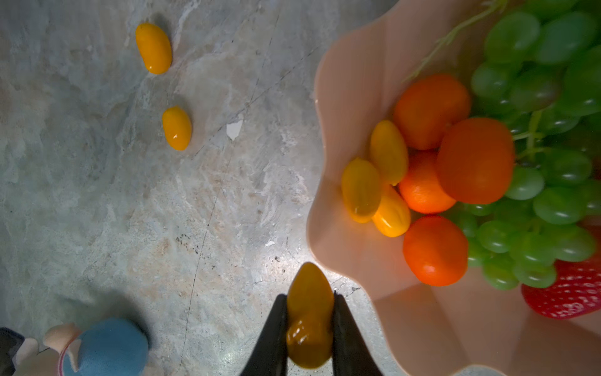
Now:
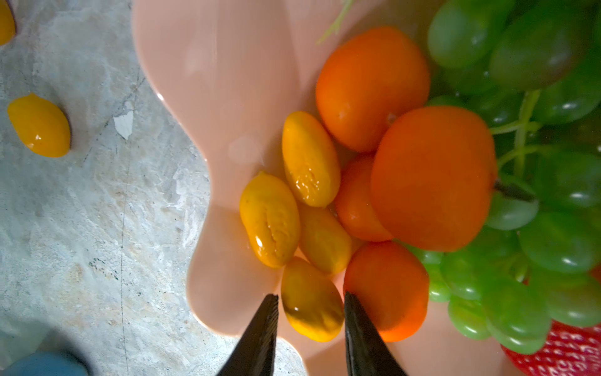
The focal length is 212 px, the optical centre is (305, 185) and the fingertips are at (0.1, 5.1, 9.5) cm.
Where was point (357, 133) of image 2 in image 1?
[423, 137]
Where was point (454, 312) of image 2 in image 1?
[488, 271]
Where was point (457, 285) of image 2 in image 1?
[489, 241]
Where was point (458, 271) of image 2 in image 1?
[489, 235]
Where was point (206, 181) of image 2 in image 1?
[289, 173]
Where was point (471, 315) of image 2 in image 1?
[501, 270]
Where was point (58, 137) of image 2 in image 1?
[185, 137]
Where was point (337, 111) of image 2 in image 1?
[410, 122]
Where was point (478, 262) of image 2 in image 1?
[504, 225]
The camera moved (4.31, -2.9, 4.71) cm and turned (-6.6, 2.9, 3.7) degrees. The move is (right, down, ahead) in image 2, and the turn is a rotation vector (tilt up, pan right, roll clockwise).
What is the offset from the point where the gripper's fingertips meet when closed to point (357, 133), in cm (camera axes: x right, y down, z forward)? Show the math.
Same point in image 1: (423, 137)
Lens distortion: small
With the camera's turn undone = (423, 137) rotated by (6.6, -2.9, -3.7) degrees = (409, 105)
Disparity in x = 409 - 357 = 52 px
Pixels from centre = 409 - 305 = 104 px
Depth = (focal length · move right - pixels from centre · move ahead) / disparity = (212 · 4.31 - 104 · 4.71) / 52 = (913.72 - 489.84) / 52 = 423.88 / 52 = 8.2 cm
Right of the camera = (x - centre x) · depth / focal length = (357 - 305) · 8.2 / 212 = 2.0 cm
Down from the camera = (y - centre y) · depth / focal length = (133 - 185) · 8.2 / 212 = -2.0 cm
From the fingertips = (right, down, depth) - fingertips = (2.0, -2.0, 8.2) - (0.1, 5.1, 9.5) = (1.9, -7.1, -1.3) cm
Between the fingers? no
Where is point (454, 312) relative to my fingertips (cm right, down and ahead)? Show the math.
Same point in image 1: (488, 271)
Lens distortion: small
With the camera's turn undone = (488, 271) rotated by (6.6, -2.9, -3.7) degrees = (468, 230)
Disparity in y = 230 - 312 = -82 px
Pixels from centre = 230 - 185 = 45 px
Depth = (focal length · move down - pixels from centre · move ahead) / disparity = (212 · (-2.9) - 45 · 4.71) / (-82) = (-614.8 - 211.95) / (-82) = -826.75 / (-82) = 10.1 cm
Right of the camera ≈ 7.2 cm
Down from the camera ≈ 5.7 cm
From the fingertips = (right, down, depth) - fingertips = (7.2, 5.7, 10.1) - (0.1, 5.1, 9.5) = (7.1, 0.6, 0.6) cm
Between the fingers? no
